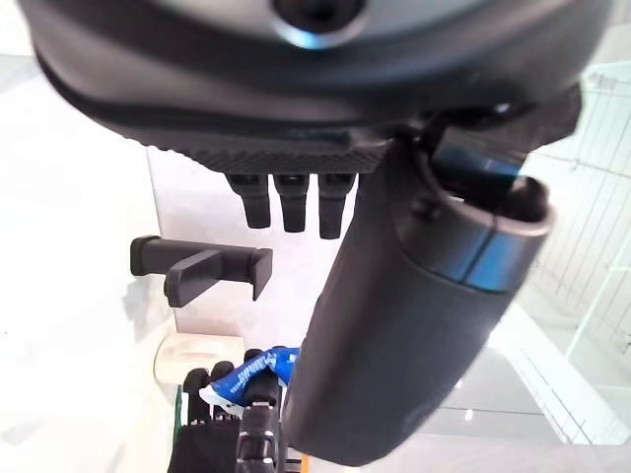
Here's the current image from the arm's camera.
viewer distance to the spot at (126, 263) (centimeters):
44.3
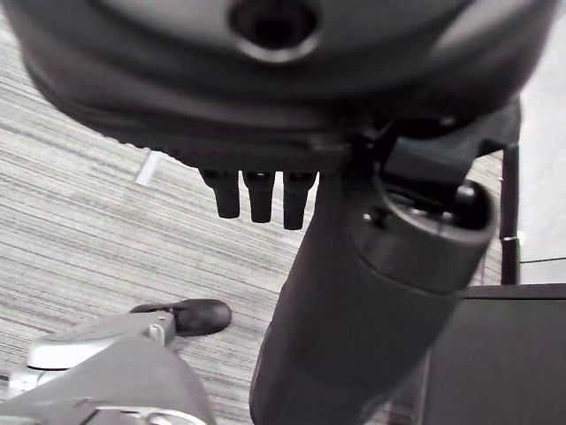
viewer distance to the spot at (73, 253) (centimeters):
46.7
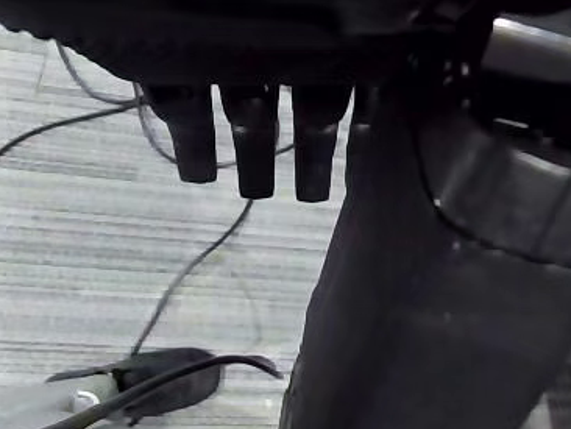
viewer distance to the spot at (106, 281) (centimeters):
64.0
